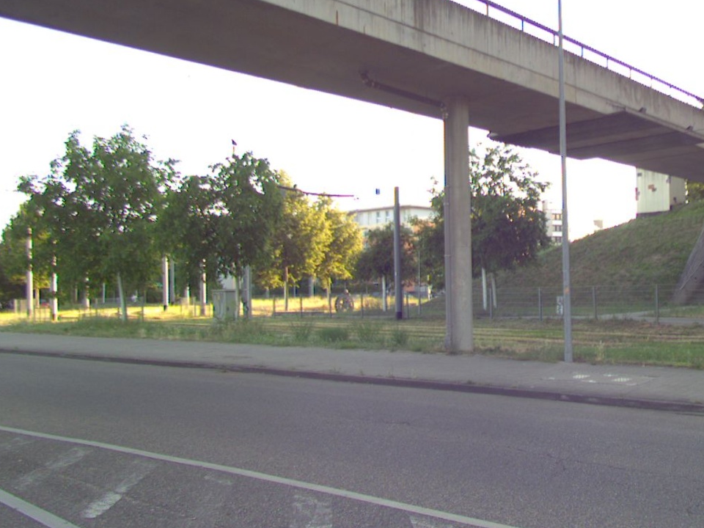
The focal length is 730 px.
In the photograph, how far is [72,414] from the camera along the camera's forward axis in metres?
10.1

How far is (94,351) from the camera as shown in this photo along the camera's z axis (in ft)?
69.6

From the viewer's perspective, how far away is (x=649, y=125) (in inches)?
772

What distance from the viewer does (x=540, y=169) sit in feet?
112

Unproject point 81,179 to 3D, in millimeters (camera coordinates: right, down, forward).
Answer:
(-10181, -3154, 30451)

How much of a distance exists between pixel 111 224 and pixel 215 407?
23.7 m

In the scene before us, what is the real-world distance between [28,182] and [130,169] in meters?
3.38

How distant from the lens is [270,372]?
14.8 meters

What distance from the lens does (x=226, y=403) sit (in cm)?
1073

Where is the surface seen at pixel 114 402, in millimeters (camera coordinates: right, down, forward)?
(-3353, 1945, 11232)

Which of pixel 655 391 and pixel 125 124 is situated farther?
pixel 125 124

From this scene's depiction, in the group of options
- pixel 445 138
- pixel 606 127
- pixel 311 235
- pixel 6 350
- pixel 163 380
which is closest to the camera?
pixel 163 380

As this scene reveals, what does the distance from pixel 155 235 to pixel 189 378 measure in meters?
11.1

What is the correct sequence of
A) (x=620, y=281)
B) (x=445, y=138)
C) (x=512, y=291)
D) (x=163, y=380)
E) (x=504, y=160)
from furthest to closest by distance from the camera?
(x=512, y=291) → (x=620, y=281) → (x=504, y=160) → (x=445, y=138) → (x=163, y=380)

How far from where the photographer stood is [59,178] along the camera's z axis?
98.8 ft

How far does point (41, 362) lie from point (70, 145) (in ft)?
43.2

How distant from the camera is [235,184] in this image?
25.2 metres

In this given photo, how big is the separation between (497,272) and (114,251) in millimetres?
18232

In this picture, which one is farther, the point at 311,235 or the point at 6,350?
the point at 311,235

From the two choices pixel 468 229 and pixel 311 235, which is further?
pixel 311 235

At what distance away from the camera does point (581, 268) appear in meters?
41.8

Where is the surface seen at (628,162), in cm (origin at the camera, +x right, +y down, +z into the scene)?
(1002, -360, 2543)

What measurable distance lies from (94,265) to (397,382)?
21.7 meters
